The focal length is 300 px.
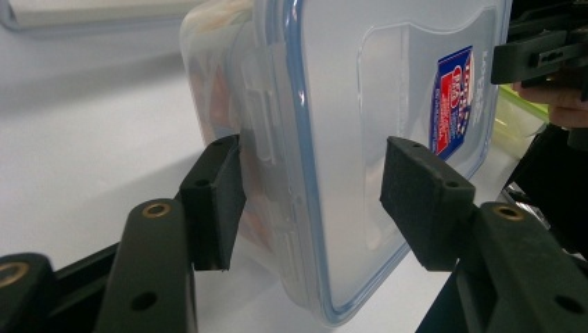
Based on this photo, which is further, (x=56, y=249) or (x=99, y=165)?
(x=99, y=165)

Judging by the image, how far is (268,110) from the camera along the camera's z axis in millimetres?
92

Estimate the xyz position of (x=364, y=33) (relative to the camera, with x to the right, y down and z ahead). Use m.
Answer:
(0.025, -0.047, 0.107)

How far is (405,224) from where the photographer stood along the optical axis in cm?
9.4

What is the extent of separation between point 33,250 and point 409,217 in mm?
146

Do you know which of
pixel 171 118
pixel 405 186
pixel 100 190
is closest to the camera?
pixel 405 186

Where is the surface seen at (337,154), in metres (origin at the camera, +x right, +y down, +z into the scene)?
(0.016, -0.004, 0.108)

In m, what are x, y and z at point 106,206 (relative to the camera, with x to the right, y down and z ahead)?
(-0.089, 0.019, 0.142)

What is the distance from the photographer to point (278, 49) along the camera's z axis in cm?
8.2

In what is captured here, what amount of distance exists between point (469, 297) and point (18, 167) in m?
0.178

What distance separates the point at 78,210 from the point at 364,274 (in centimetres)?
13.3

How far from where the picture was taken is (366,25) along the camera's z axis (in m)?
0.108

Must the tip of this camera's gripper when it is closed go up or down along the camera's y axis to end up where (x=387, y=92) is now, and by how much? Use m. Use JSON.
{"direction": "up", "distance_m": 0.028}

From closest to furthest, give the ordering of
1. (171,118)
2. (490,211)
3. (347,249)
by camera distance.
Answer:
(490,211), (347,249), (171,118)

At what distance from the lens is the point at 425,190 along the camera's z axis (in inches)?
3.24

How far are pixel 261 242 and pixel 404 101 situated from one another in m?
0.094

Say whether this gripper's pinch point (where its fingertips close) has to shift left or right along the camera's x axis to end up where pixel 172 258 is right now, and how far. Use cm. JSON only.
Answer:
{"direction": "left", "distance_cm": 2.8}

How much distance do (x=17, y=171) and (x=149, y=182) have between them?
0.053 metres

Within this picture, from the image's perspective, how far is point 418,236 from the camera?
87 millimetres

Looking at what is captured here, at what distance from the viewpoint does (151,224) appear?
0.069m

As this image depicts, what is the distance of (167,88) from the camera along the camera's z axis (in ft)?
0.616

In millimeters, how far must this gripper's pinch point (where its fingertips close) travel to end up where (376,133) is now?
39

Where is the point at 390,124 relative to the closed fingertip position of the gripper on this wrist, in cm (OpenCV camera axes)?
(4.0, -1.5, 3.1)

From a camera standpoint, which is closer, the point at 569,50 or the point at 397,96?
the point at 397,96

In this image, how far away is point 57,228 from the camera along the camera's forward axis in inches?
5.09

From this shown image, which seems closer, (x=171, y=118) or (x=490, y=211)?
(x=490, y=211)

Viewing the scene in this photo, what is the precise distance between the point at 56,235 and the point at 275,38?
125mm
